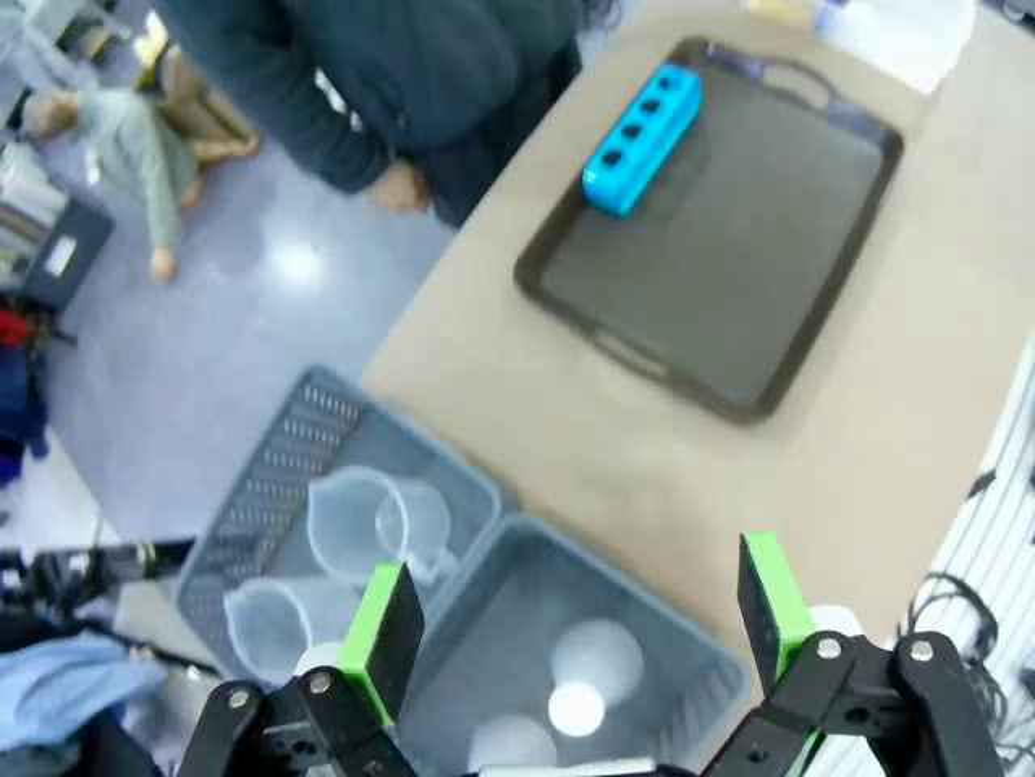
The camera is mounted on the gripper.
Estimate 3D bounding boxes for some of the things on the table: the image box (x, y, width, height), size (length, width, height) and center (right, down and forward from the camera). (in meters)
1. dark brown tray: [514, 39, 390, 382], [0.416, 0.284, 0.015], [0.220, -0.199, 0.556] m

